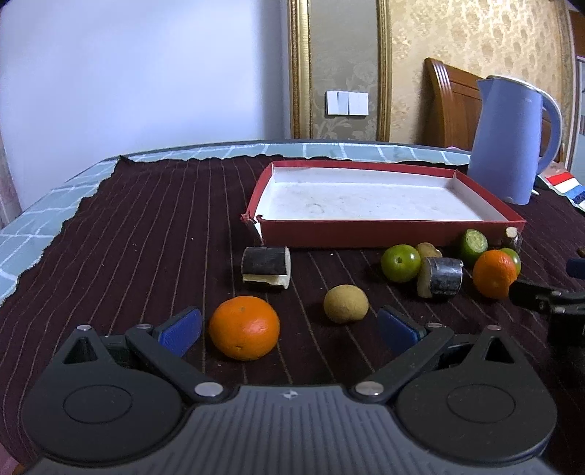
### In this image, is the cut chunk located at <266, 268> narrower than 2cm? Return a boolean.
false

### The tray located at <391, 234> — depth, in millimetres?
about 247mm

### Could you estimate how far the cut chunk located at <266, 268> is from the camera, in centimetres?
about 20.5cm

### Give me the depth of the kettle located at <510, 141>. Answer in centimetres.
about 34.0cm

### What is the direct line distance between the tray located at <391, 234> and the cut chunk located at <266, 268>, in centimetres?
about 12.4cm

